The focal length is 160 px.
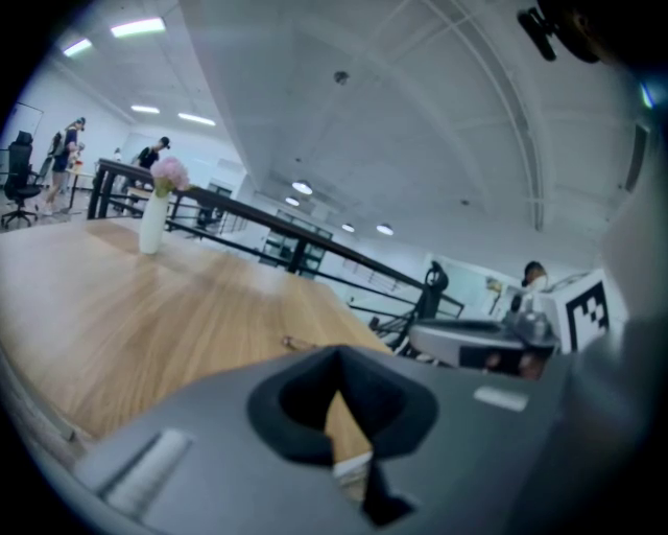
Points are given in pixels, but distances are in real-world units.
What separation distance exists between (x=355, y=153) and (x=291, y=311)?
4.095 metres

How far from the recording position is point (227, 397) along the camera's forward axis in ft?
0.125

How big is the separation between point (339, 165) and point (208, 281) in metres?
4.582

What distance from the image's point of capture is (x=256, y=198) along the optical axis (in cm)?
599.5

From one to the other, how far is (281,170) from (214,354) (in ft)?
19.835

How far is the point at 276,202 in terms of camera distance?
6490mm

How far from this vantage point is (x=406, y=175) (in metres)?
3.407

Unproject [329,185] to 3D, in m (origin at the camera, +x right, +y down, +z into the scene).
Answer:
(-0.224, -2.840, 5.092)

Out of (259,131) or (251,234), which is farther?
(251,234)

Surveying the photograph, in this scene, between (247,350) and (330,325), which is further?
(330,325)

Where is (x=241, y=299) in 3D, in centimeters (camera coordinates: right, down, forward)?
(-25.0, 8.6, 37.7)

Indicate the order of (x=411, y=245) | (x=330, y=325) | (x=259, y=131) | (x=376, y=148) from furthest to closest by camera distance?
(x=411, y=245)
(x=376, y=148)
(x=259, y=131)
(x=330, y=325)

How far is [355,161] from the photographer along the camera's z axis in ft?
11.751

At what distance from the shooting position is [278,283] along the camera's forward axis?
605 mm

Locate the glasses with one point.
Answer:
(300, 344)

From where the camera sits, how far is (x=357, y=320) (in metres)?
0.583

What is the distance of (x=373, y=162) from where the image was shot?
3416 millimetres

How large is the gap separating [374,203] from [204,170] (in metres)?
5.633
